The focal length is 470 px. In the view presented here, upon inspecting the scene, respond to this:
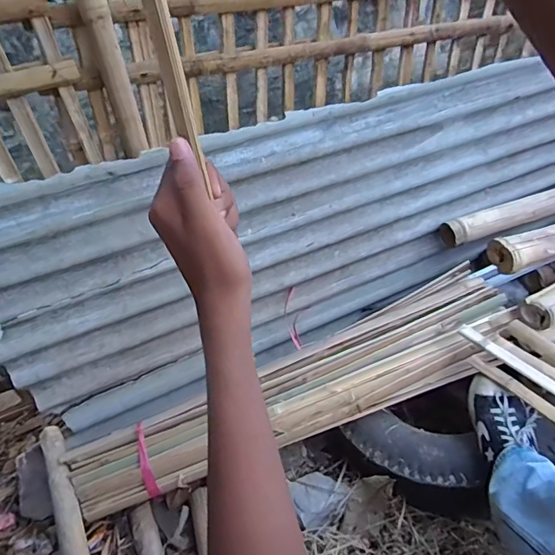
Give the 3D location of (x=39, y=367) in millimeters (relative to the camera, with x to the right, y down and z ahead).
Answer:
(-491, 186, 962)

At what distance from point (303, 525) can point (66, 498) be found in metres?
0.466

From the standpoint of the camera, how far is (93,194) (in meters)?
0.892

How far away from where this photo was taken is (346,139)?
3.420 ft

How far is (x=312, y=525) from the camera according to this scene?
3.053 feet

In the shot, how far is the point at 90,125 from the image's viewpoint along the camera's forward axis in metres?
1.003

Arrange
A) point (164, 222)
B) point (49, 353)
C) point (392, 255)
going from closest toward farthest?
1. point (164, 222)
2. point (49, 353)
3. point (392, 255)

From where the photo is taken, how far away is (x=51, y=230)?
0.883 metres

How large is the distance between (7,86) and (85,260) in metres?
0.358

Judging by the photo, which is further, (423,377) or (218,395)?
(423,377)

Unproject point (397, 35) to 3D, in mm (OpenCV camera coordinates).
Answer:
(301, -610, 1177)

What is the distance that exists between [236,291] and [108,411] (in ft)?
2.879

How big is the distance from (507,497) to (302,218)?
2.184 ft

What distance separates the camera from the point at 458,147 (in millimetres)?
1195

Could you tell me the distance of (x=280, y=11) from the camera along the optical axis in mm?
1056

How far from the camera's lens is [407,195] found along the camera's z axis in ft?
3.923

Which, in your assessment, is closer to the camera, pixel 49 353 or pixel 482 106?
pixel 49 353

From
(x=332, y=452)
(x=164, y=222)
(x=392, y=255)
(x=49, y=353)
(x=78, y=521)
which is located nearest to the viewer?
(x=164, y=222)

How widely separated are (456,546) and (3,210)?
3.409 feet

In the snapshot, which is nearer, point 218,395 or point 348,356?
point 218,395

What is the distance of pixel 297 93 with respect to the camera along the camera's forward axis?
1163 mm

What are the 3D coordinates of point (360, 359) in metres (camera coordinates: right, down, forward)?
(0.179, 0.176, 1.004)

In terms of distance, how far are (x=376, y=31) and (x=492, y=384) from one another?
88.0 centimetres
